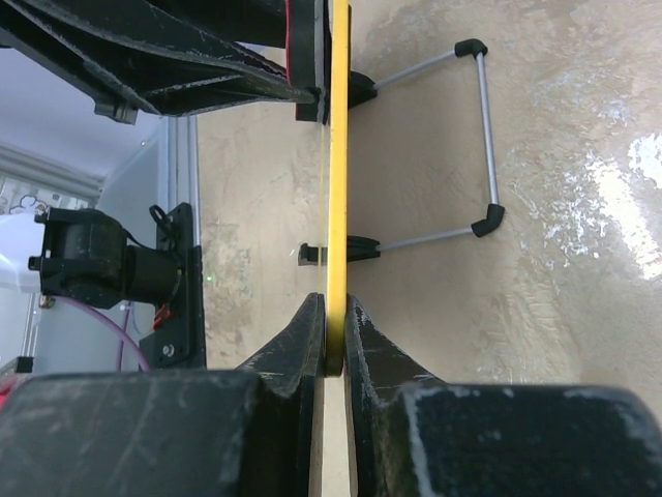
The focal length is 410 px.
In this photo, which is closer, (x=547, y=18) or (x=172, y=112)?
(x=172, y=112)

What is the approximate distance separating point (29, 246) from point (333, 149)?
353 mm

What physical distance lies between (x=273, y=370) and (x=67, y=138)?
2.399 ft

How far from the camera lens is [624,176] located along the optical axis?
9.13 inches

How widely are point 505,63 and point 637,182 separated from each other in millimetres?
129

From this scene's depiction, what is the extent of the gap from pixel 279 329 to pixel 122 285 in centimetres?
17.3

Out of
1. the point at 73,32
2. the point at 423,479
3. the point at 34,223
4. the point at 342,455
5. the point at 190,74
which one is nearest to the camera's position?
the point at 423,479

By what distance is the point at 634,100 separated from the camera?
23.7 centimetres

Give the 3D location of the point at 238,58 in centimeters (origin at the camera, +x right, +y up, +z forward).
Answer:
(-4.2, 8.1, 16.6)

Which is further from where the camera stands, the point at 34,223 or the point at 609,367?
the point at 34,223

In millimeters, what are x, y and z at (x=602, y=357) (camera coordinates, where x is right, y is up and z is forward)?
(143, -56, 219)

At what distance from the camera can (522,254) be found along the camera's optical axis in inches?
10.13

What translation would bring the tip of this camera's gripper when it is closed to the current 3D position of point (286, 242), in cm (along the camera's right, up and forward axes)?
(-5.1, 3.0, 24.9)

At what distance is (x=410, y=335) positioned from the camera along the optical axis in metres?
0.29

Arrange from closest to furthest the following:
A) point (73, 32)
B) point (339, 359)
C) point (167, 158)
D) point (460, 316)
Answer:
point (339, 359), point (73, 32), point (460, 316), point (167, 158)

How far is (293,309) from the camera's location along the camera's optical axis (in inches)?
14.66

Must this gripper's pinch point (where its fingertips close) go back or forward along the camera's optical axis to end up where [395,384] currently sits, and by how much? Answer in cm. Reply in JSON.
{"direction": "back", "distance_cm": 7.4}

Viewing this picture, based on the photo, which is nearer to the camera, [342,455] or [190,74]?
[190,74]

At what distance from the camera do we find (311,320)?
11.8 centimetres

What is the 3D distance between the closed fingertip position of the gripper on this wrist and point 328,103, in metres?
0.10

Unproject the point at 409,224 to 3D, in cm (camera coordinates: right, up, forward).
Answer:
(5.4, 2.4, 31.6)

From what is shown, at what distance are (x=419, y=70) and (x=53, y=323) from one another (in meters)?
0.76

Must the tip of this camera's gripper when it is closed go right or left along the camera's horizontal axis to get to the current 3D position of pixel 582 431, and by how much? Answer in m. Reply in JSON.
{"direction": "right", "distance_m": 0.021}

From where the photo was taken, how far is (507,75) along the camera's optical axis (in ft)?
0.96

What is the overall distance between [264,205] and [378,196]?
146 millimetres

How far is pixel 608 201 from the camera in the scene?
234mm

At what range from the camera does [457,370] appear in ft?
0.87
